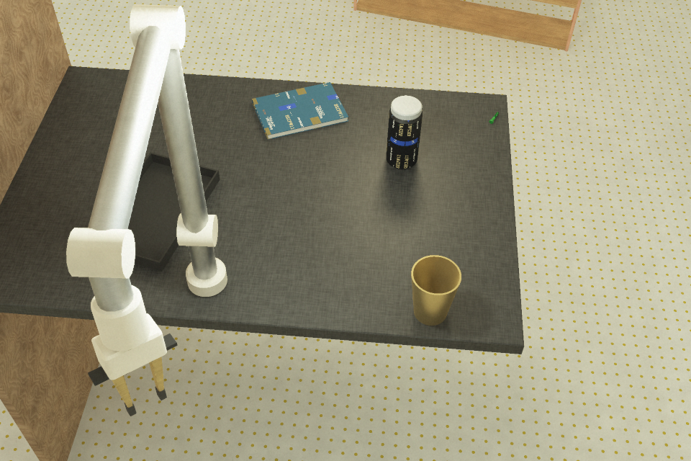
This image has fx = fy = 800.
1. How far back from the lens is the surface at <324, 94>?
1.80 m
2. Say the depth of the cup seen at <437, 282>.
1.41 m
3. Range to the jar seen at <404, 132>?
1.58 m
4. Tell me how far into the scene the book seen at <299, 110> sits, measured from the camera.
1.76 m
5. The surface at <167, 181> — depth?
1.63 m
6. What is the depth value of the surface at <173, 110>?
1.13 m
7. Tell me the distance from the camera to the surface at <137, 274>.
1.48 m
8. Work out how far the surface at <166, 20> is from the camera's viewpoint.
1.02 m
